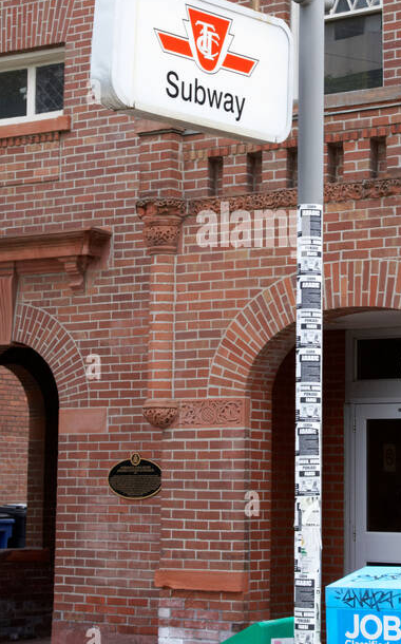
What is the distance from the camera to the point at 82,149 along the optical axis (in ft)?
45.9

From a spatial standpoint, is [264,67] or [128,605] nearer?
[264,67]

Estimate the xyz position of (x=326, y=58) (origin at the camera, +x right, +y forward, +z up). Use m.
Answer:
(1.13, 12.83, 2.37)

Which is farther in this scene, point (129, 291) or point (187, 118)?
point (129, 291)

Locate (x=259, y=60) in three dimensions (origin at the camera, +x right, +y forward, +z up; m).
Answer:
(0.29, 7.06, 1.29)

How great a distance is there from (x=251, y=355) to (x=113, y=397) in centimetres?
205

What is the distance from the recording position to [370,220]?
37.3 feet

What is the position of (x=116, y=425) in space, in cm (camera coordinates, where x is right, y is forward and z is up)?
(-78, 1341, -96)

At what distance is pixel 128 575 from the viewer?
13.2 m

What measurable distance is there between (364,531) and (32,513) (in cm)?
558

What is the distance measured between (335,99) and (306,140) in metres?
4.86

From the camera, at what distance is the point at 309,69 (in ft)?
23.2

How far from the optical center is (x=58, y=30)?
565 inches

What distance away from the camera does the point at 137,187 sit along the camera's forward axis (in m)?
13.4

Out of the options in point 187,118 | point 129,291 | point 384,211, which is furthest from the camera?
point 129,291

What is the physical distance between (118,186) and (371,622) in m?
7.62

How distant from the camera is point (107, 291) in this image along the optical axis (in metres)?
13.6

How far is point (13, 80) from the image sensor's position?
1508 cm

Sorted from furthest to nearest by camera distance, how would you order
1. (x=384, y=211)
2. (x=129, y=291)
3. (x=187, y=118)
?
(x=129, y=291) > (x=384, y=211) > (x=187, y=118)

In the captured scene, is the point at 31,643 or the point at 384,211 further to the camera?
the point at 31,643

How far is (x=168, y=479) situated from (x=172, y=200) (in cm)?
238

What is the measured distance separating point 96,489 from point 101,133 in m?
3.39

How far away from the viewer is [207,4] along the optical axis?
6.75m
